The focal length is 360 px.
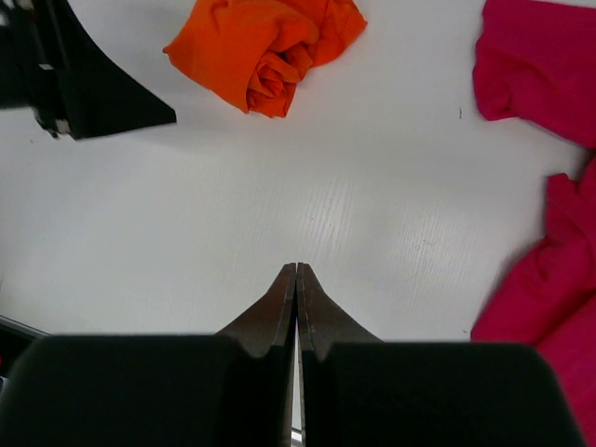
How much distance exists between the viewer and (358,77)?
0.413 metres

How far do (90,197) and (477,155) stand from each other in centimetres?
49.0

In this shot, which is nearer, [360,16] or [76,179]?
[360,16]

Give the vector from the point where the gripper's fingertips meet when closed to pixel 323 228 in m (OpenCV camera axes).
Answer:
(0.030, -0.017, 0.282)

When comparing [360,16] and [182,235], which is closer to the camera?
[360,16]

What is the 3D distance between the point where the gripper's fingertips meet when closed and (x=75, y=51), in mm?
236

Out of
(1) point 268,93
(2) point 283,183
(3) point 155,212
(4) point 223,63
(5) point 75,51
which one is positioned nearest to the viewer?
(5) point 75,51

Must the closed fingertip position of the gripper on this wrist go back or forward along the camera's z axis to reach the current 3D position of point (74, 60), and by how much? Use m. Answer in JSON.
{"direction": "forward", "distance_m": 0.105}

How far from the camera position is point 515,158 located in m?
0.386

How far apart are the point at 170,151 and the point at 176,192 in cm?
5.3

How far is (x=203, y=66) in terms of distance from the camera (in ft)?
1.195

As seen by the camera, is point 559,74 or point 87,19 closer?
point 559,74

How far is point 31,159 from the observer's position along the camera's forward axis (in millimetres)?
508

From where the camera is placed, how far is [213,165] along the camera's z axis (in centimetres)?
45.3

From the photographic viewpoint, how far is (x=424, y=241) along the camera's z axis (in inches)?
16.16

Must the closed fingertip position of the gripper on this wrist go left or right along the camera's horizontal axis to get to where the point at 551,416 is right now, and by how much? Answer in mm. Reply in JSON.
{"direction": "right", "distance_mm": 22}

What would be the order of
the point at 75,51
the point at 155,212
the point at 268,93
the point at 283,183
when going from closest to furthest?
the point at 75,51
the point at 268,93
the point at 283,183
the point at 155,212

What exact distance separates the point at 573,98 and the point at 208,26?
36.0 cm

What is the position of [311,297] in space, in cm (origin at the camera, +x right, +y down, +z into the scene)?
(0.4, 2.0, 10.5)

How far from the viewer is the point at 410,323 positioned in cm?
41.9

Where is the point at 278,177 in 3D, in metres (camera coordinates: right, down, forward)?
(-0.024, -0.061, 0.438)

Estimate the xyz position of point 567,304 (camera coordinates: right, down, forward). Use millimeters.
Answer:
(273, 78, 365)

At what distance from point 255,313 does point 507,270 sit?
386mm

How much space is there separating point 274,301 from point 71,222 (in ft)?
1.661

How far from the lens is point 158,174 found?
0.469 m

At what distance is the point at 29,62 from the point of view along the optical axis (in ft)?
0.783

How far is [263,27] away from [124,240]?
324 mm
